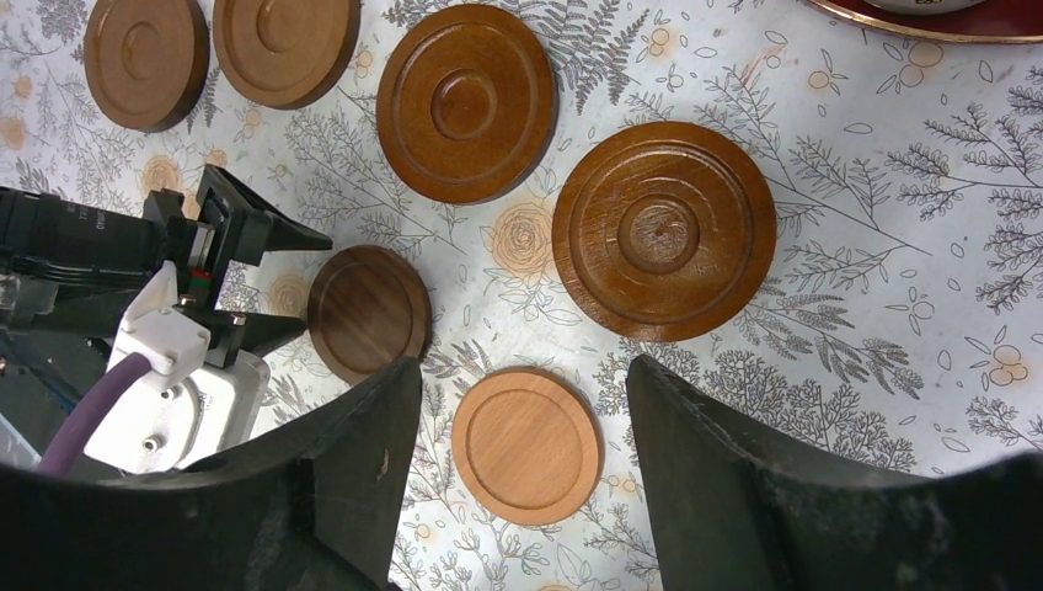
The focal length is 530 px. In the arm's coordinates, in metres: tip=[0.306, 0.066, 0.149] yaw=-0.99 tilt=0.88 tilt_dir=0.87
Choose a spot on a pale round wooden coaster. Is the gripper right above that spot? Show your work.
Pale round wooden coaster: pixel (527, 446)
Going straight down, the gripper lands at: (613, 325)
Offset right in the image ≈ -0.050 m
Offset up in the image ≈ -0.070 m
Image right, in the arm's axes = (cos(yaw), sin(yaw)) = (cos(-0.99), sin(-0.99)) = (0.549, -0.836)
Image up, in the arm's axes = (-sin(yaw), cos(yaw)) = (0.836, 0.549)
Move = offset right × image right + offset up × image up = -0.050 × (0.549, -0.836) + (-0.070) × (0.836, 0.549) = (-0.086, 0.003) m
Target = tip + move = (0.306, 0.066) + (-0.086, 0.003) = (0.220, 0.069) m
Length of the move = √((-0.086)² + 0.003²) = 0.086 m
Lined up (within 0.02 m)? 0.086 ≥ 0.02, so no
